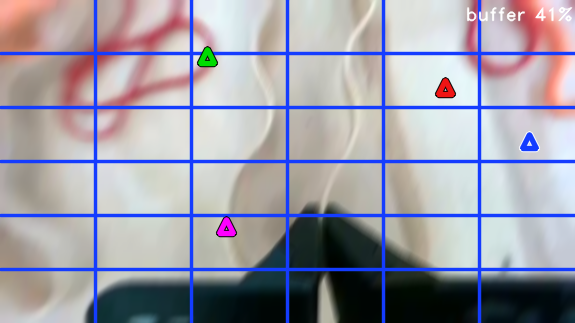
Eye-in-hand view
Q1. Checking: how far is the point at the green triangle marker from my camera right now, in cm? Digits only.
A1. 12.7

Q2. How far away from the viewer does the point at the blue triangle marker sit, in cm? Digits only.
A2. 12.1

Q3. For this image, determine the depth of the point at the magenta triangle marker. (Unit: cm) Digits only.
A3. 12.1

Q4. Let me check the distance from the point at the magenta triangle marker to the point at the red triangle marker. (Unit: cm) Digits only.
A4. 11.0

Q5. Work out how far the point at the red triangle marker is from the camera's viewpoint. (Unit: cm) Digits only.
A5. 12.4

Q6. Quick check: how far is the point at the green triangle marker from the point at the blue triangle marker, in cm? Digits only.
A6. 14.1

